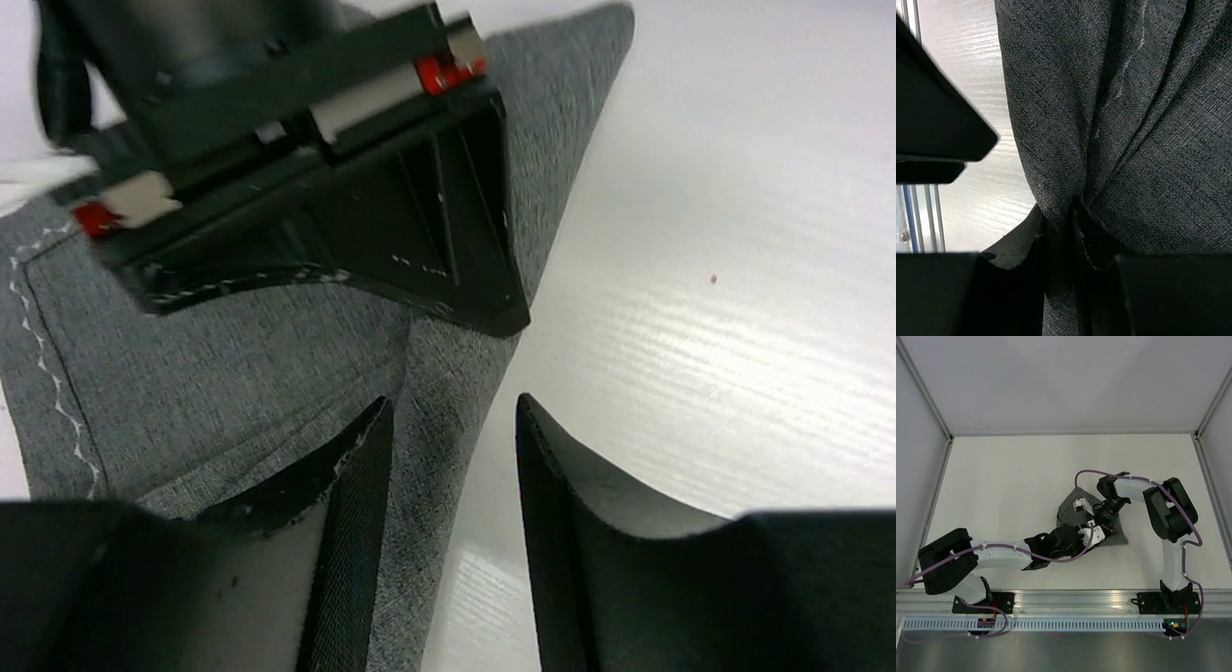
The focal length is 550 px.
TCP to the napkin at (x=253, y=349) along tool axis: 6 cm
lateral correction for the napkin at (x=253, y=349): left
